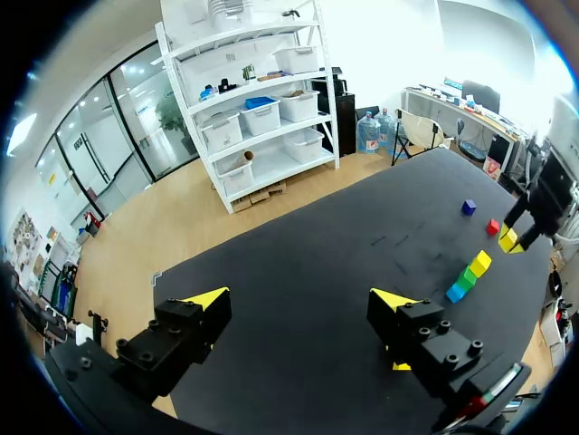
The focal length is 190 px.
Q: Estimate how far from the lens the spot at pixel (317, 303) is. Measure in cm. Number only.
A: 31.1
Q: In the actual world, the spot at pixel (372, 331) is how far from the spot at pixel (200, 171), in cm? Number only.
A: 263.0
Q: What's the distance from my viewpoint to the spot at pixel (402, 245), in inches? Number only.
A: 14.1
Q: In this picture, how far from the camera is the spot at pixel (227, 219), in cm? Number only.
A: 156.3
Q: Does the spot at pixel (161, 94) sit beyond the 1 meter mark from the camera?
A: yes
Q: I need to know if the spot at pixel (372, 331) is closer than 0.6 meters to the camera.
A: yes
